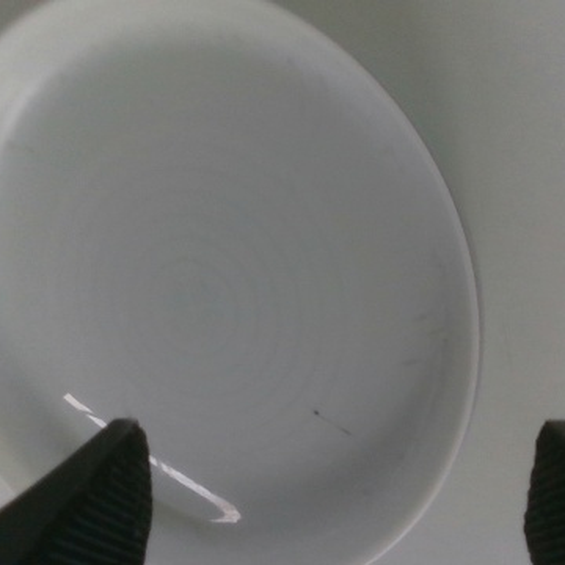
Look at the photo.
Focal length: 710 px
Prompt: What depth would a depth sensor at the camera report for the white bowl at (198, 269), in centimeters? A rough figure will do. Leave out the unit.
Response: 20

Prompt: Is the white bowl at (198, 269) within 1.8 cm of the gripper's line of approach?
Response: No

